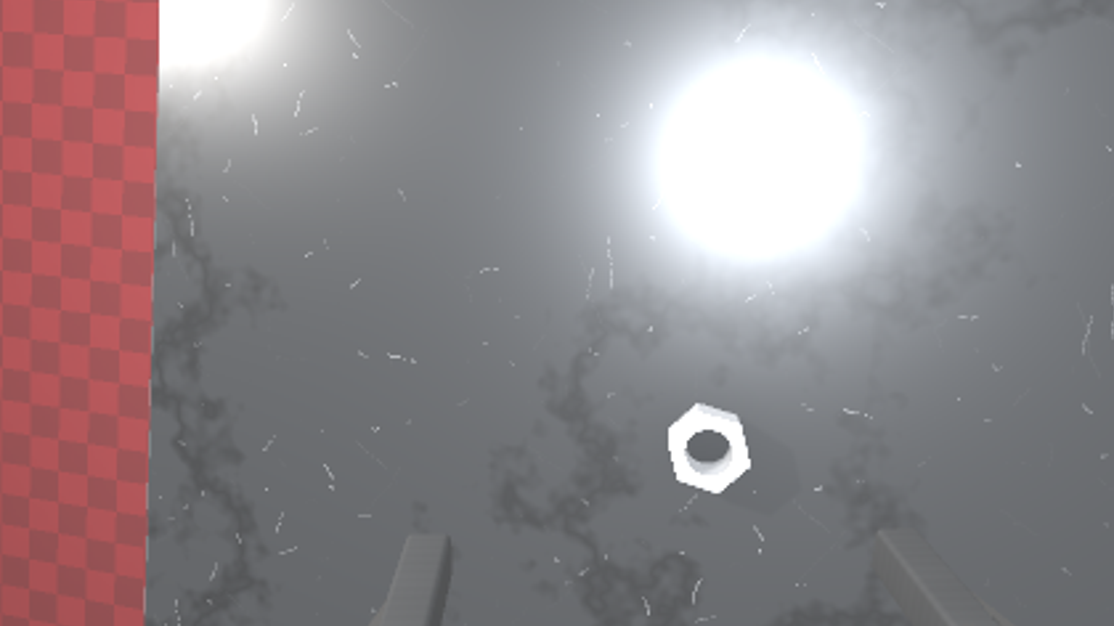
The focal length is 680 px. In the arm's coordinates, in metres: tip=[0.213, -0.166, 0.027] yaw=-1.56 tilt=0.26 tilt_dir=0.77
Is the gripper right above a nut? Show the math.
Nut: at (720, 468)
Where the gripper would land: (668, 436)
Offset right in the image ≈ 0.019 m
Offset up in the image ≈ -0.007 m
Image right, in the arm's axes = (cos(yaw), sin(yaw)) = (cos(-1.56), sin(-1.56)) = (0.011, -1.000)
Image up, in the arm's axes = (-sin(yaw), cos(yaw)) = (1.000, 0.011)
Move = offset right × image right + offset up × image up = 0.019 × (0.011, -1.000) + (-0.007) × (1.000, 0.011) = (-0.007, -0.019) m
Target = tip + move = (0.213, -0.166) + (-0.007, -0.019) = (0.206, -0.185) m
Distance to move = √((-0.007)² + (-0.019)²) = 0.02025 m
Lined up (within 0.02 m)? 0.02025 ≥ 0.02, so no
